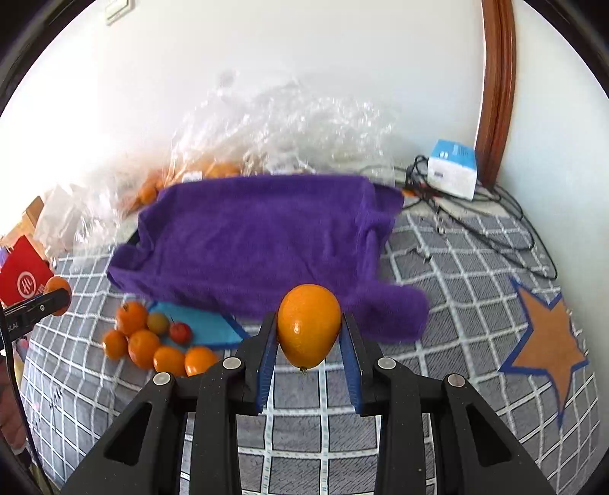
For this image, determine the depth of the blue mat at column 206, row 324. Give it in centimeters. Answer in a sentence.
Answer: I'd say 21.4 cm.
For the white-blue box at column 453, row 168 and the surface at column 193, row 133, which is farther from the camera? Answer in a sentence.
Answer: The surface at column 193, row 133, it's more distant.
What's the distance to the purple towel at column 263, row 244 from the camera position (centimeters)? Tell me briefly.
Answer: About 27.8 cm from the camera.
Which of the surface at column 485, row 259 and the surface at column 182, row 208 is at the front, depth-wise? Answer in a sentence.
Answer: The surface at column 485, row 259 is the nearer one.
In this photo, does the surface at column 156, row 114 lie less than 22 cm from the point the shot was taken from?
Answer: nope
How far is the surface at column 442, row 94 from where the picture was taken (centimeters)? Tell me briefly.
Answer: 34.3 cm from the camera.
Tell me if the surface at column 228, row 106 is beyond 10 cm from the camera.
Answer: yep
